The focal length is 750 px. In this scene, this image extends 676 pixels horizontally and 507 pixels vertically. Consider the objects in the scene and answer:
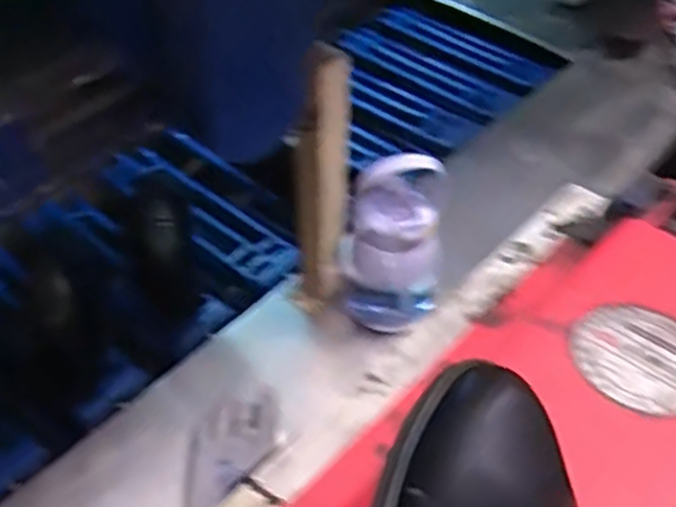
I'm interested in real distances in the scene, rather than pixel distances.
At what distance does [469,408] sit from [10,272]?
813 millimetres

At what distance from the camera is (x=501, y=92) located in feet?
4.734

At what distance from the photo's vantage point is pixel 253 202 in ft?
4.611

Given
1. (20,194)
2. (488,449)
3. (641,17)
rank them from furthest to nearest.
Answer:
1. (641,17)
2. (20,194)
3. (488,449)

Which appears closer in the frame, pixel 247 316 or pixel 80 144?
pixel 80 144

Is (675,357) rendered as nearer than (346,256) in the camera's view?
Yes

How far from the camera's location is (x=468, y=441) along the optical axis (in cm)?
33.7

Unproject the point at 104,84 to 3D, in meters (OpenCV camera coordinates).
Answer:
(-0.177, -0.127, 0.568)

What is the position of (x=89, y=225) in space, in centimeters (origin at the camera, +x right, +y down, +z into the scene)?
(-34.2, -3.8, 103.7)

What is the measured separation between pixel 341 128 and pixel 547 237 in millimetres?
256

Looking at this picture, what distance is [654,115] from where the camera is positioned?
1.231m

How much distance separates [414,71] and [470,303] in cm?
82.3

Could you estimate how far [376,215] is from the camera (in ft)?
2.694

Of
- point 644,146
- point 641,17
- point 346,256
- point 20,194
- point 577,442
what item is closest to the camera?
point 577,442

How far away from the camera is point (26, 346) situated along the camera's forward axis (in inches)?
40.69

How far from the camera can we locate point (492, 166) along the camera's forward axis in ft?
3.925

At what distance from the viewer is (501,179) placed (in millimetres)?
1183

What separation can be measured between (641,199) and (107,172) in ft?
2.532

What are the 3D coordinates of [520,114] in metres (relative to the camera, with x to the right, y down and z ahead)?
(0.304, -0.232, 1.262)

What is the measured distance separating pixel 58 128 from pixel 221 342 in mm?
413

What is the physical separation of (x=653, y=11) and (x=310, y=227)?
1.044 metres

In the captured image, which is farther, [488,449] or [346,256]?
[346,256]

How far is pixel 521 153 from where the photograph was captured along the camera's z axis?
1214 mm
